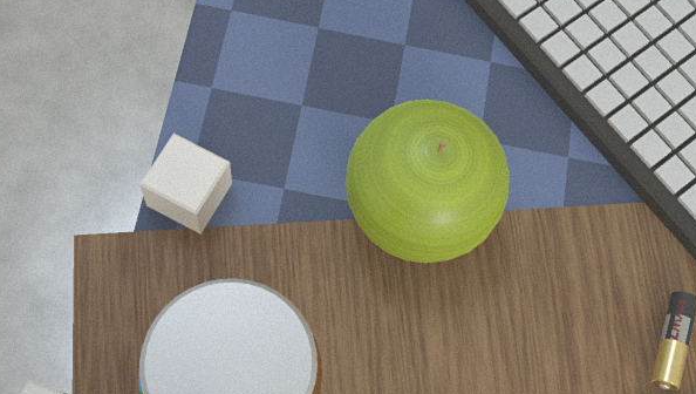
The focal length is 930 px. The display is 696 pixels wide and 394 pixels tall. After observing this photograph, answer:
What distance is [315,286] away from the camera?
1.579ft

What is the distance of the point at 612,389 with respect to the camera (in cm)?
47.4

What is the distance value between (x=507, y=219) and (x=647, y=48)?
0.437ft

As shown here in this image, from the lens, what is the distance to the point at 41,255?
3.756 feet

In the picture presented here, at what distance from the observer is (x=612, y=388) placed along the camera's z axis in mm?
474

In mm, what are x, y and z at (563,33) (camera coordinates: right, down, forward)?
(122, -93, 529)

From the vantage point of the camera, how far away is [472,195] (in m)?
0.432

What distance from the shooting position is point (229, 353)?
1.048 ft

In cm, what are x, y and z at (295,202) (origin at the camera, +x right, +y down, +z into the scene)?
(-2.8, 0.3, 49.8)

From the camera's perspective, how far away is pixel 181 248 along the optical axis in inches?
19.02

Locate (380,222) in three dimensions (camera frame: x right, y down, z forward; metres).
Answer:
(0.015, 0.012, 0.440)

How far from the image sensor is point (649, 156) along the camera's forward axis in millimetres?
505

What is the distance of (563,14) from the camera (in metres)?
0.533
